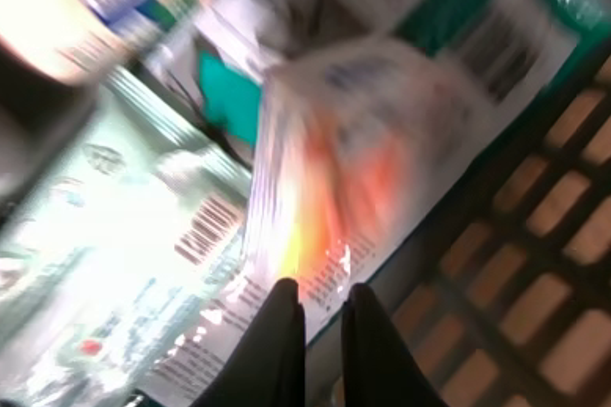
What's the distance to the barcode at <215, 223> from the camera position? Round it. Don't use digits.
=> nineteen centimetres
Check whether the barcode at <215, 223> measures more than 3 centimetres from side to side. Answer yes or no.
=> no
